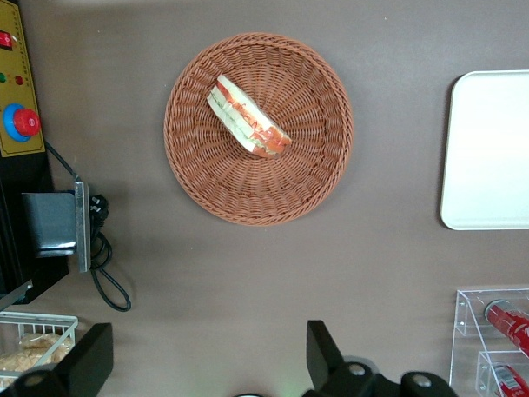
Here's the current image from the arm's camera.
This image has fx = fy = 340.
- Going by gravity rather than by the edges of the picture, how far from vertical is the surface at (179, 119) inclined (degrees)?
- 35°
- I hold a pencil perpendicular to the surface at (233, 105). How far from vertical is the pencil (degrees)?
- 46°
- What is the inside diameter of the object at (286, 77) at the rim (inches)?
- 10.8 in
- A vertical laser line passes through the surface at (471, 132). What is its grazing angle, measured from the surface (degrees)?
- 90°
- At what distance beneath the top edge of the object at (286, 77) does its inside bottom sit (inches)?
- 1.7 in
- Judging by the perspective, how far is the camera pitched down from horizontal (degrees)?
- 77°
